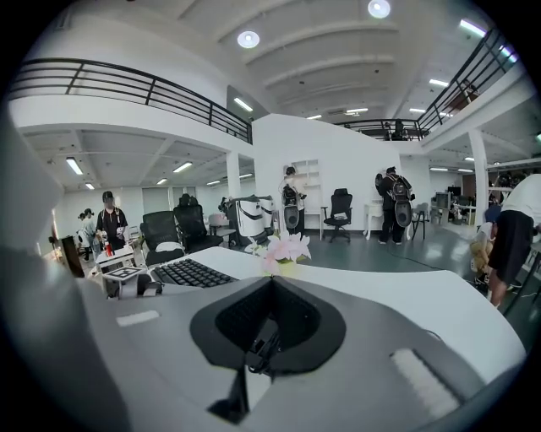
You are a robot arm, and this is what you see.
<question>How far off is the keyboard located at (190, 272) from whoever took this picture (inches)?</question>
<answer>10.0 in.</answer>
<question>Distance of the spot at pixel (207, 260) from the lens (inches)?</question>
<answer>21.8 in.</answer>
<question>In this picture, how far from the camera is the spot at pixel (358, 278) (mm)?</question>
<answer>338 mm.</answer>
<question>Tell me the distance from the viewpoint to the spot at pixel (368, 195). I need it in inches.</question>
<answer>95.4 in.</answer>
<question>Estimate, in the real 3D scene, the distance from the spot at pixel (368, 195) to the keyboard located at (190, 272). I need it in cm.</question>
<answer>321.8 cm.</answer>
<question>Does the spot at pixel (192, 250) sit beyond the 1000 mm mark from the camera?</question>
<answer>Yes.</answer>
